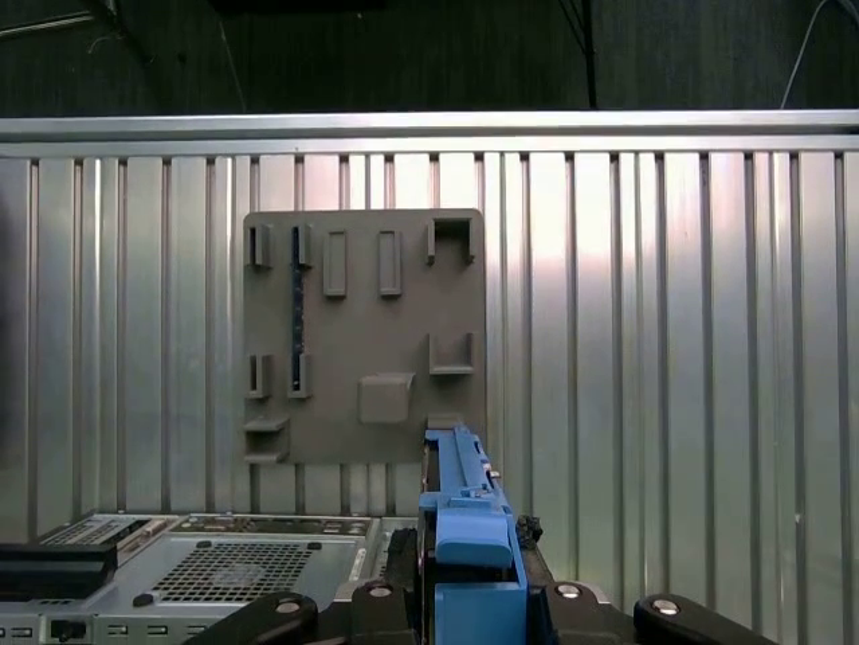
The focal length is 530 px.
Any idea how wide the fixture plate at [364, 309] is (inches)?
That'd be about 8.1 in.
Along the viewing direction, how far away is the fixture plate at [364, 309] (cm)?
Roughly 45.0 cm from the viewpoint.
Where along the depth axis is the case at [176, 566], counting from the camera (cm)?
The case at [176, 566] sits about 35.2 cm away.
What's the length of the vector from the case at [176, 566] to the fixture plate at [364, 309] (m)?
Roughly 0.231 m in a straight line.
